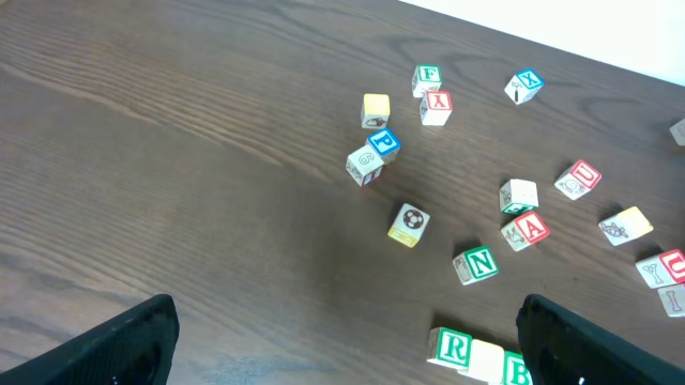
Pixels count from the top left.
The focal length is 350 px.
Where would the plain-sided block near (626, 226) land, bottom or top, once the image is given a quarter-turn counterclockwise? top
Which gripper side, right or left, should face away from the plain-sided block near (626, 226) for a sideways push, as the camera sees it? left
